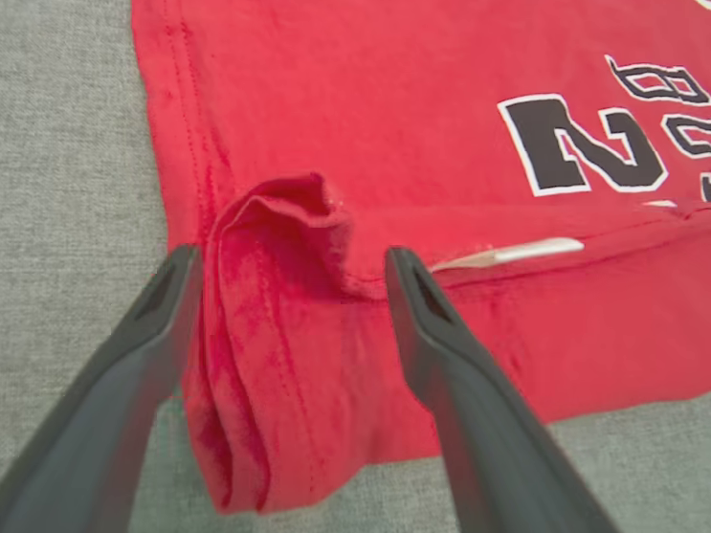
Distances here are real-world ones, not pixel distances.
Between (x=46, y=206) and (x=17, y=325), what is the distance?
0.034m

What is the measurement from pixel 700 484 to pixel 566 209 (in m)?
0.107

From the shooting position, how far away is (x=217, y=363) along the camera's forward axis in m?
0.119

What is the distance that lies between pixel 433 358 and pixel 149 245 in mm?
87

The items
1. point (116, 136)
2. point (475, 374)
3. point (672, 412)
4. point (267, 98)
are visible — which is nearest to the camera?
point (475, 374)

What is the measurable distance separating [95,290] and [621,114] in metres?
0.234

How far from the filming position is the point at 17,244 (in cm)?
11.3

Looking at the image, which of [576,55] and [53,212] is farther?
[576,55]

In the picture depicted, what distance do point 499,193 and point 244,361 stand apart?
0.373ft

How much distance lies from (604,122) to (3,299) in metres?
0.242

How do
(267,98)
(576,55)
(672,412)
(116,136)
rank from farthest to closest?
(576,55)
(672,412)
(267,98)
(116,136)

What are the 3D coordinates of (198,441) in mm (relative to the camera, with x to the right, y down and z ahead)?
(-39, 44, 115)

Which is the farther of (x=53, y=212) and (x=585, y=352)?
(x=585, y=352)

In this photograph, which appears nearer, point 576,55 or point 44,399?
point 44,399

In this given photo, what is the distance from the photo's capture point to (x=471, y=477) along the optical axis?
7.1 centimetres

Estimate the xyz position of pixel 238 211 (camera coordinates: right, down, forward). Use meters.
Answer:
(-0.031, -0.015, 0.122)

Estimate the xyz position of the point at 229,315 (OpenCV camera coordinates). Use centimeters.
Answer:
(-3.4, 1.3, 12.2)

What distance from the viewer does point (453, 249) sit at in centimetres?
15.7

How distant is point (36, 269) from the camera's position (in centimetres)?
11.3

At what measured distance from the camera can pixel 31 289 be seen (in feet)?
0.366

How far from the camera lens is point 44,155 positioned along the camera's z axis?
0.400ft

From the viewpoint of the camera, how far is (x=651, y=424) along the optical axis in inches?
7.13

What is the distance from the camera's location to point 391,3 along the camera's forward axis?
0.646 feet
